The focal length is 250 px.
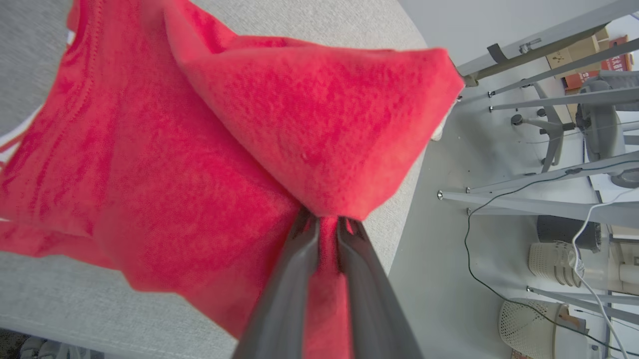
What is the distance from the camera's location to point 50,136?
128 millimetres

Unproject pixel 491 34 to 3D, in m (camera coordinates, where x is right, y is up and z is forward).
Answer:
(0.350, 0.290, 0.477)

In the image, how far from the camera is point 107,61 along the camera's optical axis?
5.22 inches

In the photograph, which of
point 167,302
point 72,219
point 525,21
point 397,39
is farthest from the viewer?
point 525,21

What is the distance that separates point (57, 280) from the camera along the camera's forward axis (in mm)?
140

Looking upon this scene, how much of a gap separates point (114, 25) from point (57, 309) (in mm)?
173

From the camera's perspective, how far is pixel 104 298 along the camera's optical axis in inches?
5.98

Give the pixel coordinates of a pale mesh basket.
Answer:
(528, 324)

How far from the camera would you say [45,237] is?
13.1cm

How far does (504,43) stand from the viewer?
1.576 feet

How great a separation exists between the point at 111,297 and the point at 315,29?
0.265m

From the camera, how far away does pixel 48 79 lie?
13.3cm

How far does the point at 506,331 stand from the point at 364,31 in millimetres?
1850

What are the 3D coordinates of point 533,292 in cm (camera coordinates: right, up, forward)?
(148.9, -79.2, 161.8)

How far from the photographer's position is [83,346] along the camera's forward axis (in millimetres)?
147

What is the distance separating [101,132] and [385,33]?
0.950 ft

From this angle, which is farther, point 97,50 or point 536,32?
point 536,32

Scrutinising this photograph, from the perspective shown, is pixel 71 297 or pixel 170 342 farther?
pixel 170 342
